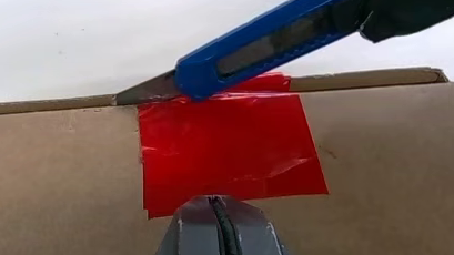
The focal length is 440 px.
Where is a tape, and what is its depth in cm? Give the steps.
Position in the image: (229, 150)
Edges: (141, 156), (310, 132)
Span in the image = √((310 − 141)² + (156 − 132)²) = 171 px
Real span ≈ 4.9 cm
Depth = focal length × real span ÷ span in the image = 440 × 4.9 ÷ 171 = 12.6 cm
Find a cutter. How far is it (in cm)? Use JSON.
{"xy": [271, 34], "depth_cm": 12.5}
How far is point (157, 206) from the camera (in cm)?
11.1
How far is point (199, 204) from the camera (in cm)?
8.2
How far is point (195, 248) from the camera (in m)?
0.07
